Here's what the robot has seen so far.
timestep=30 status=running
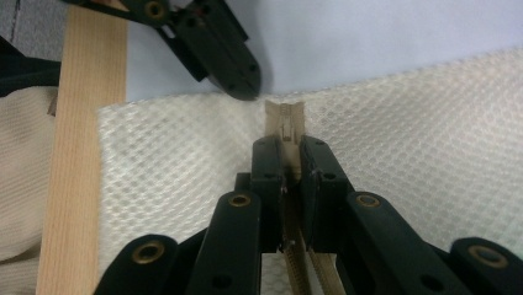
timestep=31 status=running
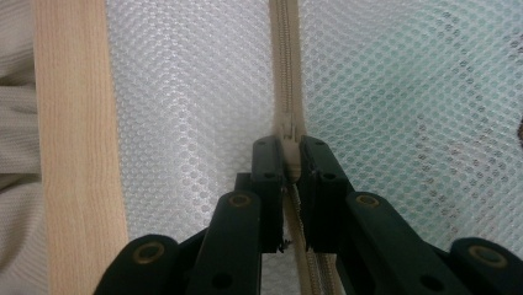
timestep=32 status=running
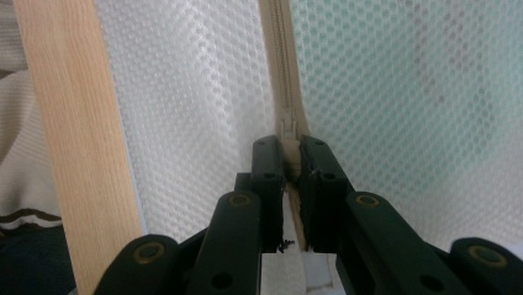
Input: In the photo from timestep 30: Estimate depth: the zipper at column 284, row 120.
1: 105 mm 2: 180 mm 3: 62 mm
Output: 1
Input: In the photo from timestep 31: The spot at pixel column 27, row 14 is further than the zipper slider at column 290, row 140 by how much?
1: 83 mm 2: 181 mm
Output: 1
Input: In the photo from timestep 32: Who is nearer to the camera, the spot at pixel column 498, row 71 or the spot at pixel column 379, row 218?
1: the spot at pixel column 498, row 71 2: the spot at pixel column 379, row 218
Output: 2
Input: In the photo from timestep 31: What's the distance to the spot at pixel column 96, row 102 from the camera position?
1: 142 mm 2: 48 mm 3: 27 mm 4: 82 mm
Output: 1
